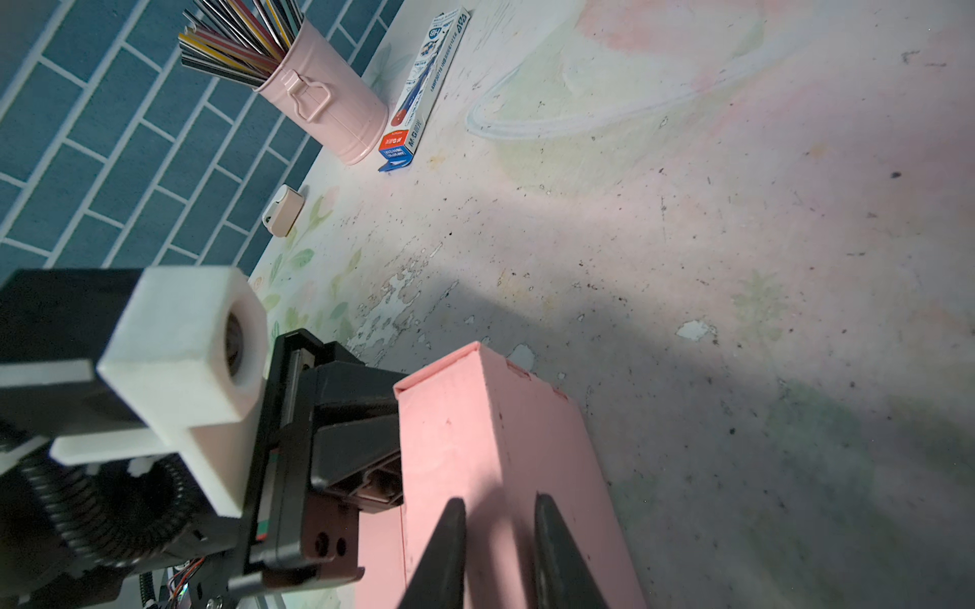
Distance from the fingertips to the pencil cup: 17.4 inches.
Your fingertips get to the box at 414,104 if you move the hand 3.4 inches to the left, 4.5 inches up and 15.3 inches forward.
